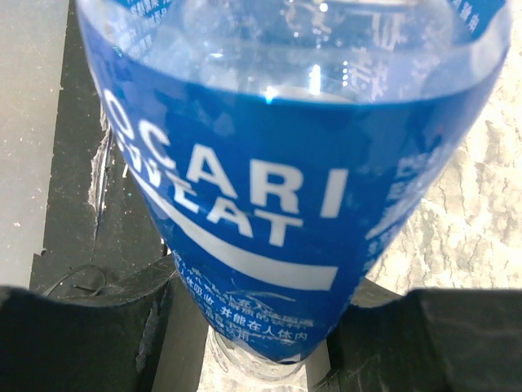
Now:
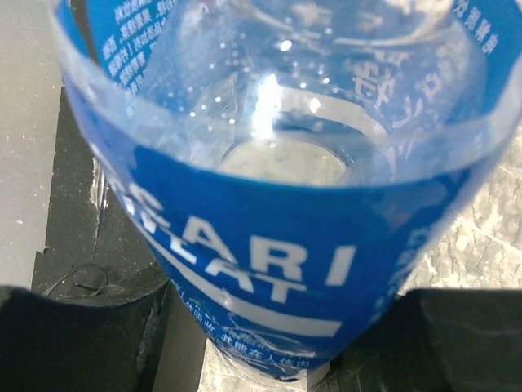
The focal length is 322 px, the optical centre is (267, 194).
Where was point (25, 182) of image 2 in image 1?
[23, 185]
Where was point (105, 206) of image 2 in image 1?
[103, 208]
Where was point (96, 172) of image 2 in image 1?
[94, 174]
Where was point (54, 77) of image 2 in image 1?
[51, 81]
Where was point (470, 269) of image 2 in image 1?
[461, 265]
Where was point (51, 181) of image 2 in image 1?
[49, 184]
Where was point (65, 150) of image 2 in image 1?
[63, 153]
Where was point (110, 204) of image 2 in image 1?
[108, 206]
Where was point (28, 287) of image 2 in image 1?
[27, 288]
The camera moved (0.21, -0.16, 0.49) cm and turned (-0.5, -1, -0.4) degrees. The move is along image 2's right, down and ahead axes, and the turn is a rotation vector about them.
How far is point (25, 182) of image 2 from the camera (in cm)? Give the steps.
In image 1: (23, 185)
Lens distortion: small
Corrected for the turn = (23, 185) rotated by (0.5, 1, 0.4) degrees = (32, 181)
Disparity in x = 32 − 25 = 7 px, too small to triangulate
Depth ≈ 28.0 cm
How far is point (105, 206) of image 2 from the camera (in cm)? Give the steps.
In image 1: (103, 208)
Lens distortion: small
Corrected for the turn = (103, 208) rotated by (0.5, 1, 0.4) degrees = (110, 204)
Disparity in x = 110 − 105 = 5 px, too small to triangulate
Depth ≈ 26.4 cm
